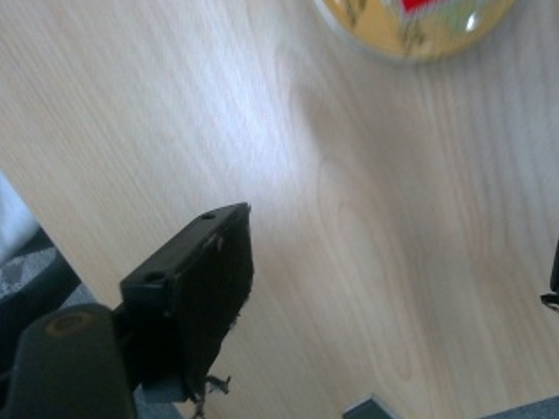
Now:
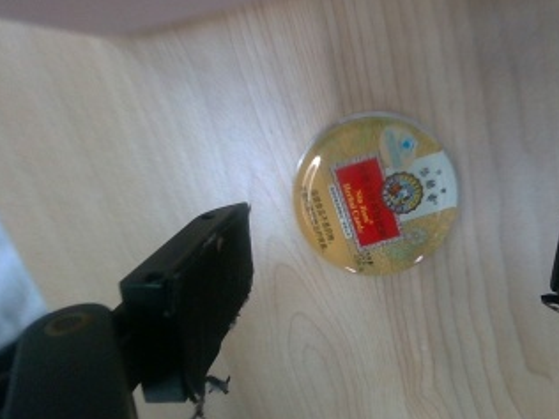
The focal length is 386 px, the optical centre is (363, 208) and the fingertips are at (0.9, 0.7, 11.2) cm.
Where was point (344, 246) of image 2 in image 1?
[381, 18]
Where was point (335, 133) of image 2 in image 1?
out of view
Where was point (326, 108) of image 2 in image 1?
out of view
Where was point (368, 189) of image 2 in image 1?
out of view
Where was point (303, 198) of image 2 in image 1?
out of view
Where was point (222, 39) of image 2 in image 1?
out of view
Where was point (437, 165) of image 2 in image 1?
out of view
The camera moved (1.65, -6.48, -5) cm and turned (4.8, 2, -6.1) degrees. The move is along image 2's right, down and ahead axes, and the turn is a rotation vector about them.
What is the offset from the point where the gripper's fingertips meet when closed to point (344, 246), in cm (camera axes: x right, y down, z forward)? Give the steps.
In image 1: (381, 18)
Lens distortion: small
Corrected for the turn = (381, 18) rotated by (-4.8, -2, 6.1) degrees = (385, 59)
Parallax in y = 59 - 246 = -187 px
Pixels from centre = 59 - 208 = -149 px
Depth = (focal length * move down - pixels from centre * move ahead) / parallax = (386 * (-6.48) - (-149) * (-5)) / (-187) = (-2501.28 - 745) / (-187) = -3246.28 / (-187) = 17.4 cm
Right of the camera = (x - centre x) * depth / focal length = (344 - 363) * 17.4 / 386 = -0.9 cm
Down from the camera = (y - centre y) * depth / focal length = (246 - 208) * 17.4 / 386 = 1.7 cm
From the fingertips = (right, down, depth) - fingertips = (-0.9, 1.7, 17.4) - (0.9, 0.7, 11.2) = (-1.8, 1.0, 6.2) cm
Between the fingers? no
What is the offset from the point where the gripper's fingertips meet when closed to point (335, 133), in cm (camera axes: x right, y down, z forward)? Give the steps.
In image 1: out of view, so can't triangulate
Estimated depth: about 15.9 cm
Right of the camera = (x - centre x) * depth / focal length = (335 - 363) * 15.9 / 386 = -1.2 cm
Down from the camera = (y - centre y) * depth / focal length = (133 - 208) * 15.9 / 386 = -3.1 cm
From the fingertips = (right, down, depth) - fingertips = (-1.2, -3.1, 15.9) - (0.9, 0.7, 11.2) = (-2.1, -3.8, 4.7) cm
Between the fingers? no
